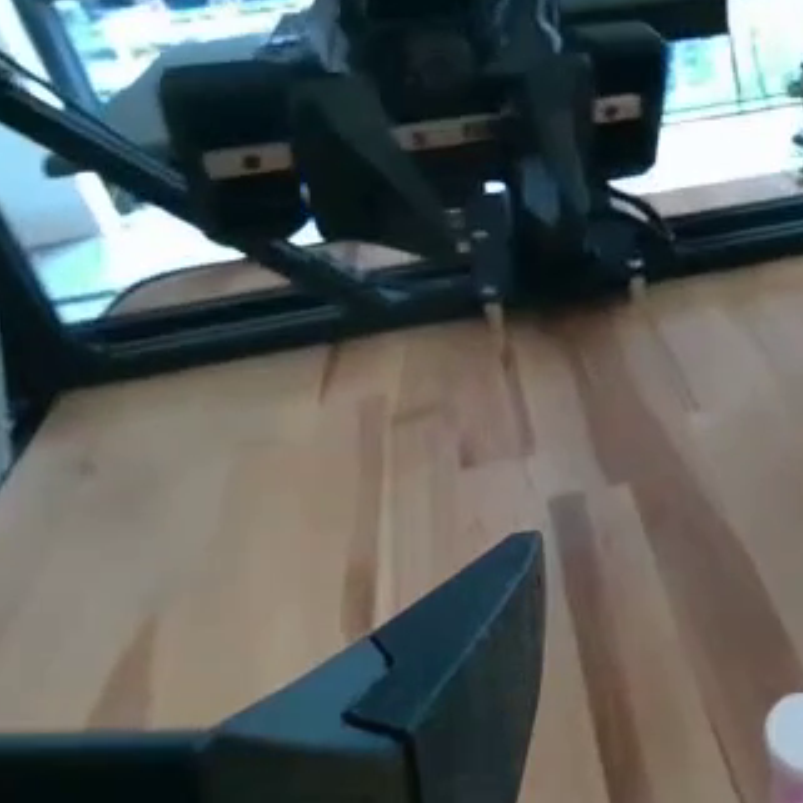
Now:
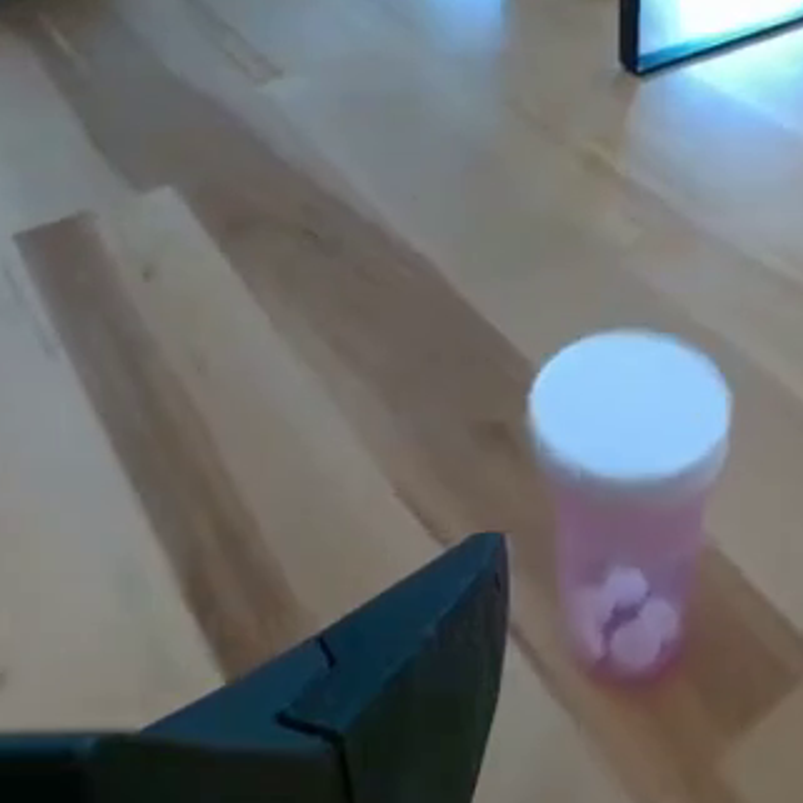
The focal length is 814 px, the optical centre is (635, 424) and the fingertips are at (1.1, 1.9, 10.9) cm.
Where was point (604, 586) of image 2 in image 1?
out of view
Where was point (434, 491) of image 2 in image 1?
[732, 732]
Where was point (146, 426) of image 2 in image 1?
[596, 655]
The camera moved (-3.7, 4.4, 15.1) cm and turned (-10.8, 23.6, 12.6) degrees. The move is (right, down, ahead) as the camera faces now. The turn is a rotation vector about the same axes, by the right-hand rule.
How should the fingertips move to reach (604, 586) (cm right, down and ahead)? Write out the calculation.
Same point in image 1: out of view, so can't triangulate
Depth by eye ≈ 12.4 cm
Right of the camera = (x - centre x) × depth / focal length = (604 - 635) × 12.4 / 814 = -0.5 cm
Down from the camera = (y - centre y) × depth / focal length = (586 - 424) × 12.4 / 814 = 2.5 cm
From the fingertips = (right, down, depth) - fingertips = (-0.5, 2.5, 12.4) - (1.1, 1.9, 10.9) = (-1.6, 0.6, 1.5) cm
Between the fingers? maybe
